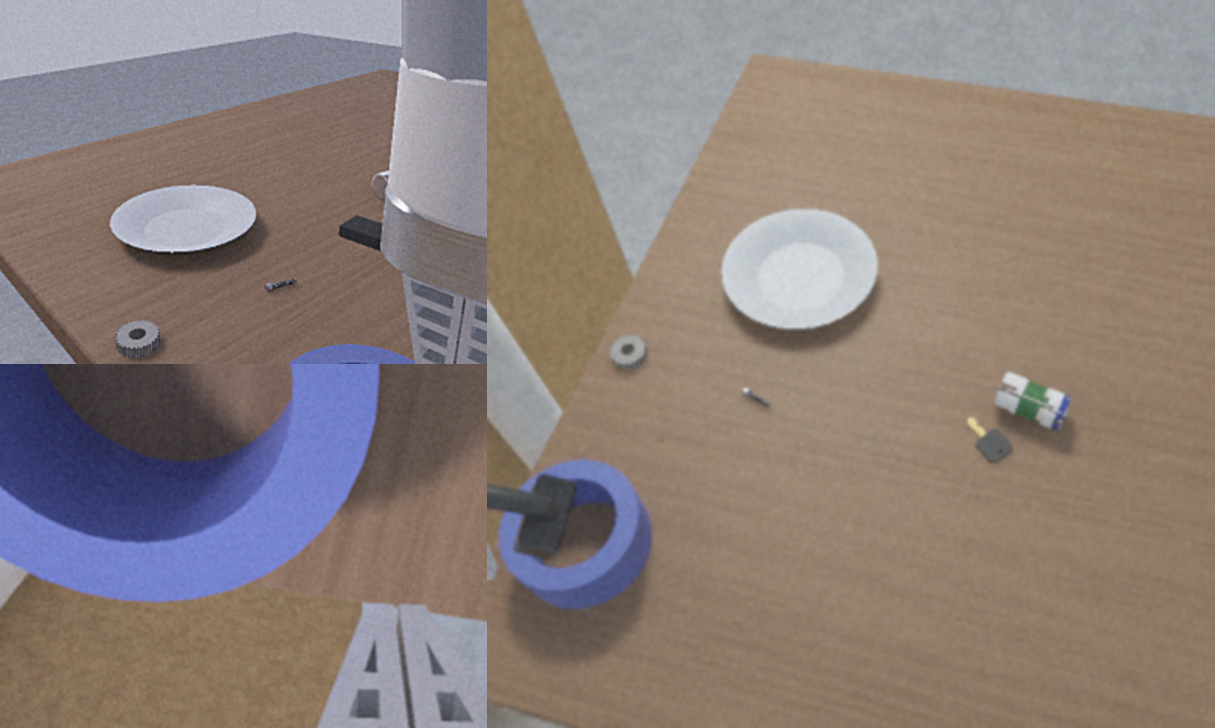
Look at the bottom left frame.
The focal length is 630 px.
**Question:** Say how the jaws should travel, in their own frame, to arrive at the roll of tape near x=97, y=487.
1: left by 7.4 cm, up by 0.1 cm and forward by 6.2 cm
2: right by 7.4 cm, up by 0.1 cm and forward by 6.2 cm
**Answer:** 1

